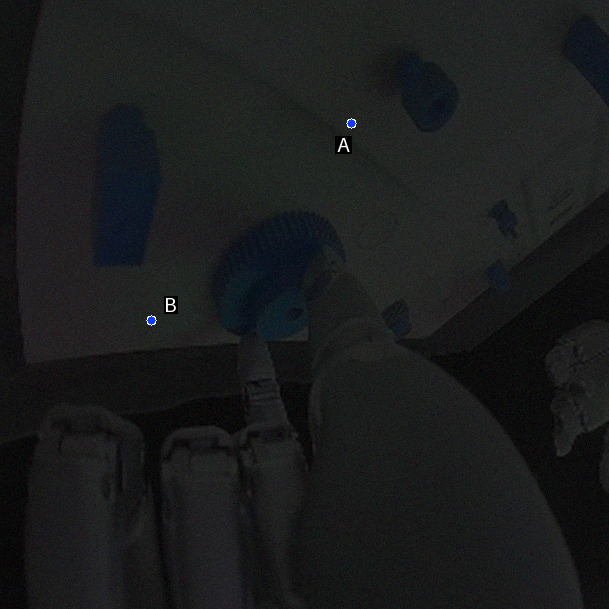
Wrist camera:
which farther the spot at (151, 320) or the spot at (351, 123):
The spot at (151, 320)
